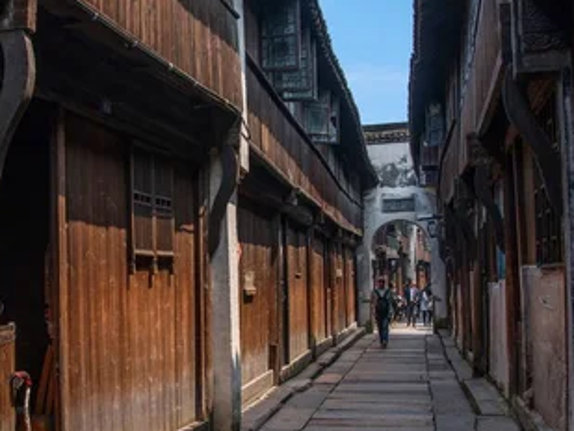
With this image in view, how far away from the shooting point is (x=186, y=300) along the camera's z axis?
28.4ft

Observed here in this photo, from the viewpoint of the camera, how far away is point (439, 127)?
71.7 feet

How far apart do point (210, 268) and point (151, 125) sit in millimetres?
2008

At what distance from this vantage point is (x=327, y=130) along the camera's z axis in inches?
731

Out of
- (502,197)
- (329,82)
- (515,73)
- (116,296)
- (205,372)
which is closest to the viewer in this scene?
(515,73)

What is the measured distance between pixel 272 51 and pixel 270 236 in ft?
9.88

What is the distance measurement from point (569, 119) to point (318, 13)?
9.05 m

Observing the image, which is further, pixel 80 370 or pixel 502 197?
pixel 502 197

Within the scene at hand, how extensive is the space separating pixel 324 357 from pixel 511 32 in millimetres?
14458

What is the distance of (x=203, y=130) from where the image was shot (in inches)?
354

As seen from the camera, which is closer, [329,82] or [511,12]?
[511,12]

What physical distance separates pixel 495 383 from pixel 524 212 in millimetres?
4007

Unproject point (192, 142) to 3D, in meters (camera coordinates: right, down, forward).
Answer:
(-0.94, -0.73, 8.79)

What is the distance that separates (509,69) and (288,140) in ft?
27.3

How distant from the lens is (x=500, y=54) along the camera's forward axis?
645 centimetres

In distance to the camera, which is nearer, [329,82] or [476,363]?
[476,363]

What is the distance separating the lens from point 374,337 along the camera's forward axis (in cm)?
2831

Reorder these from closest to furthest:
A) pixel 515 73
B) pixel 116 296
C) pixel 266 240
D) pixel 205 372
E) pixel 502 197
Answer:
pixel 515 73 → pixel 116 296 → pixel 205 372 → pixel 502 197 → pixel 266 240

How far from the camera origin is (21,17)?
4.56 m

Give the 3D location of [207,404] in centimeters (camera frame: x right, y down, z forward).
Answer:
(-81, 192, 892)

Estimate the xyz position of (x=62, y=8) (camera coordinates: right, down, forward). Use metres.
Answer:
(-1.33, -1.22, 5.20)

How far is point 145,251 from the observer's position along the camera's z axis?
7.53m

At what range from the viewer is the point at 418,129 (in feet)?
84.0
